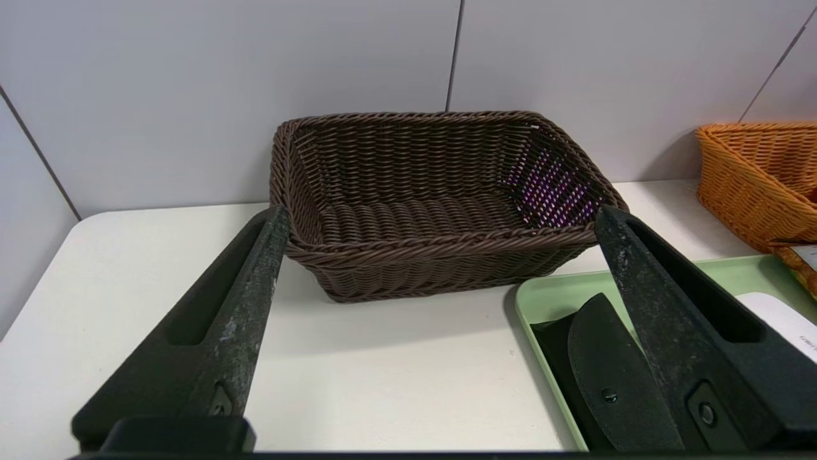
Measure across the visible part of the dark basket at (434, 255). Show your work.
Actual size ≈ 19.0 cm
Edge pixels: (440, 112), (457, 291)
Size in pixels = sqrt((457 - 440)^2 + (291 - 112)^2) = 180 px
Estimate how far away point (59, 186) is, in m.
0.425
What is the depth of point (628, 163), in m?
0.547
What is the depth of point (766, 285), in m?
0.423
